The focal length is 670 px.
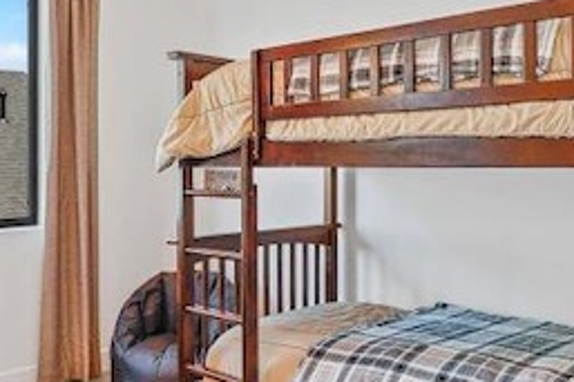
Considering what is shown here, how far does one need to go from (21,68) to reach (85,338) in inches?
65.7

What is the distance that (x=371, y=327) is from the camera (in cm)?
279

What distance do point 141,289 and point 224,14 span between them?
5.97 ft

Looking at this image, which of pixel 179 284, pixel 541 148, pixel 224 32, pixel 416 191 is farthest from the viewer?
pixel 224 32

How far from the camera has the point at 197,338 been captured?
3019mm

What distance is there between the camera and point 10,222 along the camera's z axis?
3831 millimetres

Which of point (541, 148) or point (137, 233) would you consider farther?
point (137, 233)

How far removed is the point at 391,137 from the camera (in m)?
2.23

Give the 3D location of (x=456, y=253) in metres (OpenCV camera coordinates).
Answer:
(0.79, 0.30, 3.35)

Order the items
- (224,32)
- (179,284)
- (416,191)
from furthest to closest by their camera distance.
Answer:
(224,32) > (416,191) > (179,284)

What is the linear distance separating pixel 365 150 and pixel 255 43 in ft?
6.72

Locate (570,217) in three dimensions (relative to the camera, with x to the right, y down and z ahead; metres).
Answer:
(1.19, 0.11, 3.05)

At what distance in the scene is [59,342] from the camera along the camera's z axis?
3859 mm

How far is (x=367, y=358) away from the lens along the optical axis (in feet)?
7.90

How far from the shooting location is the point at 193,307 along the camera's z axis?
2846mm

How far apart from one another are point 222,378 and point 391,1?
82.9 inches

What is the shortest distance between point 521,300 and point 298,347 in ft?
3.73

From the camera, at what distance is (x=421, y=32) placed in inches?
84.3

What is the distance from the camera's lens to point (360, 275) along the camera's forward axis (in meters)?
3.66

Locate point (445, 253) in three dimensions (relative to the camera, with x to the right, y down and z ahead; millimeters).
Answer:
(745, 299, 3381)

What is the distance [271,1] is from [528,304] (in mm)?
2217

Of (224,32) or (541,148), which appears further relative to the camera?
(224,32)
